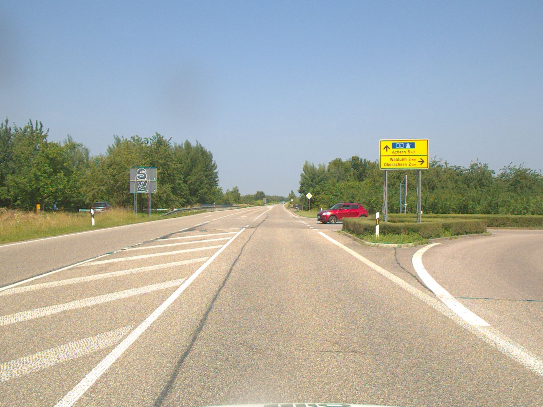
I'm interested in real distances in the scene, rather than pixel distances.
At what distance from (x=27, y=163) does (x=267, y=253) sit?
4252 cm

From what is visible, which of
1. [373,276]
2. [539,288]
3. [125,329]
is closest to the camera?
[125,329]

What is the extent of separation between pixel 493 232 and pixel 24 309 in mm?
26358

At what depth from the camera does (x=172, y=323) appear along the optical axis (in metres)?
6.94

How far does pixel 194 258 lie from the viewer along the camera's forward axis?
48.6ft

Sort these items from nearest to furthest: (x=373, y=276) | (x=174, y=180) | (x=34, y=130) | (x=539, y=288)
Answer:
(x=539, y=288) → (x=373, y=276) → (x=34, y=130) → (x=174, y=180)

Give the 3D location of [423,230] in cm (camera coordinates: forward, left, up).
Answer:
(2155, -600, -102)

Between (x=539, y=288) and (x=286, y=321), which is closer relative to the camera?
(x=286, y=321)

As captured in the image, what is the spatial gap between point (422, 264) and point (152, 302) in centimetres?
788

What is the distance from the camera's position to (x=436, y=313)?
7750mm

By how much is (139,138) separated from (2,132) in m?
21.3

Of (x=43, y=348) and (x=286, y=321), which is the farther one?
(x=286, y=321)

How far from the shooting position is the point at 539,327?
693 centimetres

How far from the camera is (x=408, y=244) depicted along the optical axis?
19584 mm

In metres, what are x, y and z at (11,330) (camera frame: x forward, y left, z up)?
(6.45, 3.04, -1.42)

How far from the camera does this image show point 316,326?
6.78 metres

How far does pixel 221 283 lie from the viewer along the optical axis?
10.4 meters

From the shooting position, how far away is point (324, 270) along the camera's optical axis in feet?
41.2

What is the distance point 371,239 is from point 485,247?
4026 mm

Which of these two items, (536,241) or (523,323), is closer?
(523,323)

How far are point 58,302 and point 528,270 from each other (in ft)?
34.0

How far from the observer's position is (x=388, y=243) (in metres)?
19.6

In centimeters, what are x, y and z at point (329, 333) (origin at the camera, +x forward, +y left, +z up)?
(645, -68, -147)
